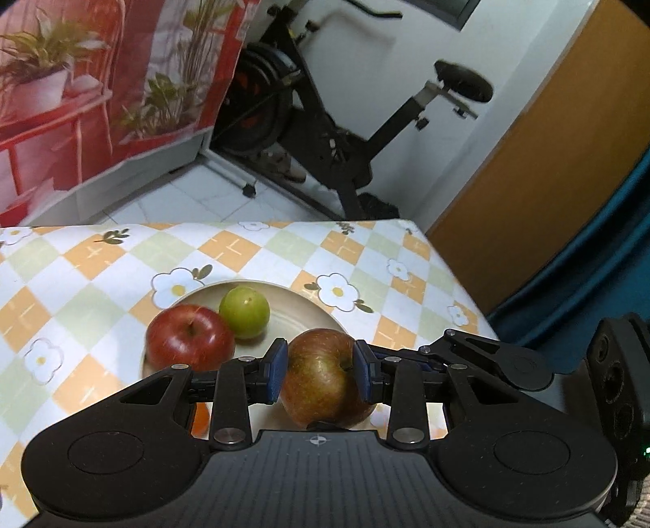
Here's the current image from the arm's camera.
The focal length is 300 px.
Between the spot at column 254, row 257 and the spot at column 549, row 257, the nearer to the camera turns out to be the spot at column 254, row 257.
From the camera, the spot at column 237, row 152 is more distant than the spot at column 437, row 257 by six hundred eighty-three millimetres.
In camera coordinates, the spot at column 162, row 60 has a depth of five hundred ninety-nine millimetres.
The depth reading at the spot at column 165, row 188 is one thousand twenty-one millimetres.
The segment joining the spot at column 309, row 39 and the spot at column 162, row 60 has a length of seven hundred forty-four millimetres.
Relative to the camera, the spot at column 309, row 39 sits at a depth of one thousand forty-six millimetres.
